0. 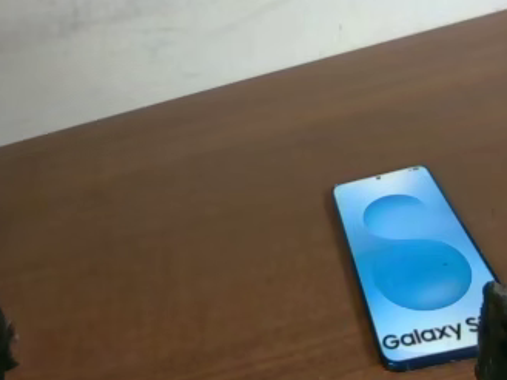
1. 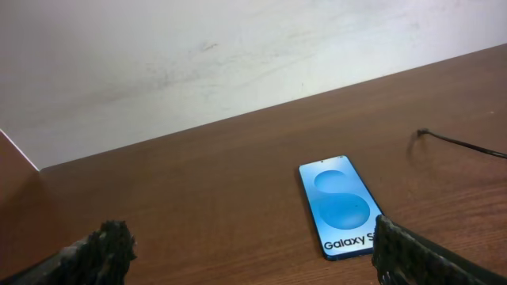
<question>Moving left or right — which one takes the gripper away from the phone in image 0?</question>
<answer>Left</answer>
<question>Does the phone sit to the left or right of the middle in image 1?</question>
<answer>Right</answer>
